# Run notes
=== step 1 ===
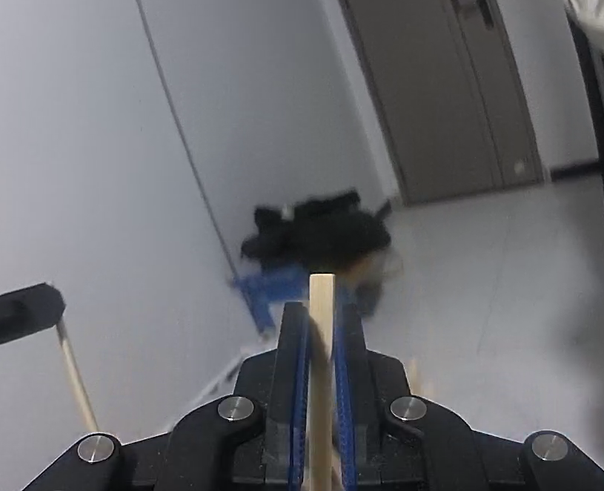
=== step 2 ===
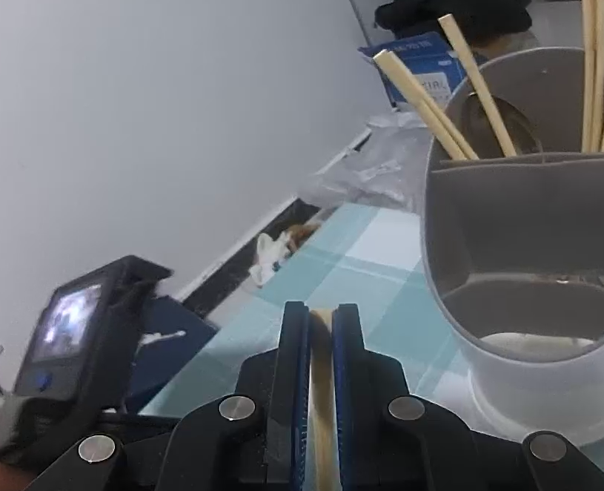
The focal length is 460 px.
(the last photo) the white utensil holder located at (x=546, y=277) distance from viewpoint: 0.2 m.
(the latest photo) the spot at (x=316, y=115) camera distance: 1.3 m.
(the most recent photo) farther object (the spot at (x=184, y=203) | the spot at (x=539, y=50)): The spot at (x=184, y=203).
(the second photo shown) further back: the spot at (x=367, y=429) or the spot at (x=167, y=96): The spot at (x=167, y=96).
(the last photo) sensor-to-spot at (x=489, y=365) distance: 0.2 m.
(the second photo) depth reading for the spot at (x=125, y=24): 0.9 m.
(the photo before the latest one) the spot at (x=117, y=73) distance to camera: 1.2 m.
